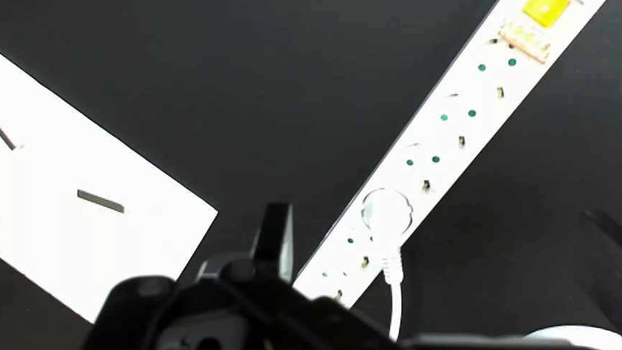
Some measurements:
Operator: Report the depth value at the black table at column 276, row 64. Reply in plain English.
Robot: The range from the camera to the black table at column 276, row 64 is 16.3 inches.
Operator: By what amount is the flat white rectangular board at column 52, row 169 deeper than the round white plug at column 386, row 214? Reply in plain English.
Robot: The offset in depth of the flat white rectangular board at column 52, row 169 relative to the round white plug at column 386, row 214 is 5.6 inches.
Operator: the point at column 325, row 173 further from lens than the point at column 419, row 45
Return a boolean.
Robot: True
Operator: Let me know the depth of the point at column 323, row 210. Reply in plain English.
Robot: Looking through the camera, the point at column 323, row 210 is about 17.8 inches away.
